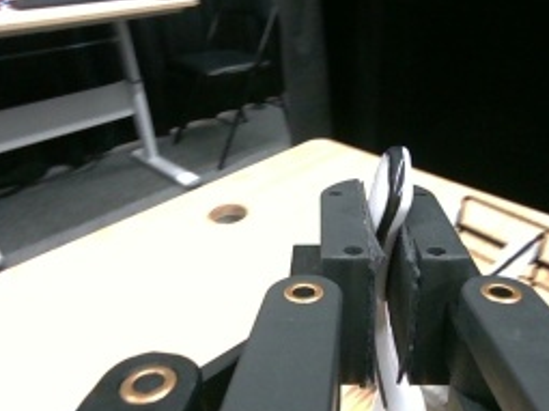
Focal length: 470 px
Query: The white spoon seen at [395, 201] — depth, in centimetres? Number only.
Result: 9.6
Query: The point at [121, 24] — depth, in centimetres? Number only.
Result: 200.7
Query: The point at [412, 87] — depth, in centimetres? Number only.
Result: 136.5
